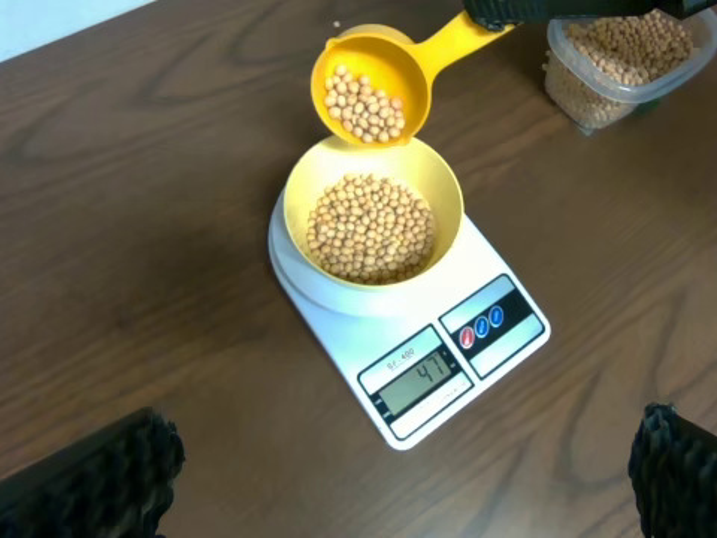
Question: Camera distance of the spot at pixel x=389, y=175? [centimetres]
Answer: 37.1

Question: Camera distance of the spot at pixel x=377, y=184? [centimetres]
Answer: 36.8

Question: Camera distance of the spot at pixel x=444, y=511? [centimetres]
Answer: 32.7

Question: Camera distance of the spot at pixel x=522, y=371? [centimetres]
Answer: 36.3

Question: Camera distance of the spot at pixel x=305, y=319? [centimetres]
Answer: 37.7

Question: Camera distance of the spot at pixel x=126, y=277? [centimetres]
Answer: 39.1

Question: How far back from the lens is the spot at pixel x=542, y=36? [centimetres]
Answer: 49.9

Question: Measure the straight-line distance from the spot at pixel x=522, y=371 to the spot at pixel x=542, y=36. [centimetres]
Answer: 36.3

